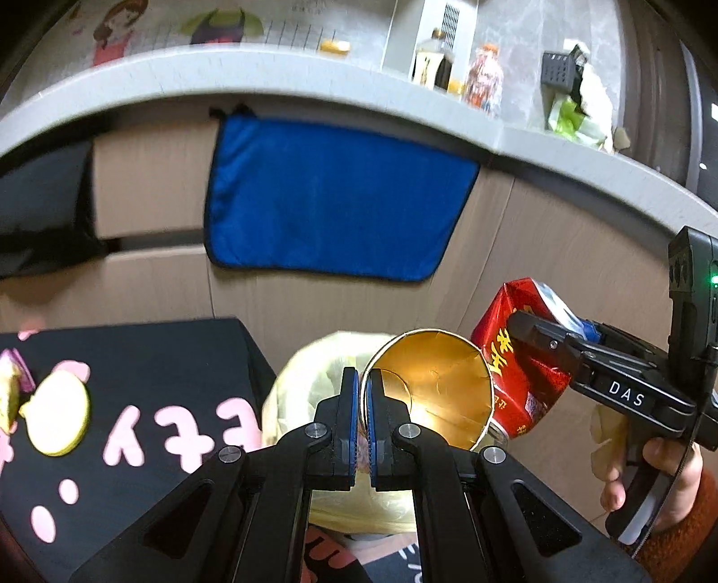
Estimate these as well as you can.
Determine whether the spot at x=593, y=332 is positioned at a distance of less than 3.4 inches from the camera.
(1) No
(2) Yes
1
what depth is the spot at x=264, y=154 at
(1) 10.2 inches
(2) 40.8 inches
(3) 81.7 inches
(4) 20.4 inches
1
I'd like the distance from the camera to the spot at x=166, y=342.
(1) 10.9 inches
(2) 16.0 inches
1
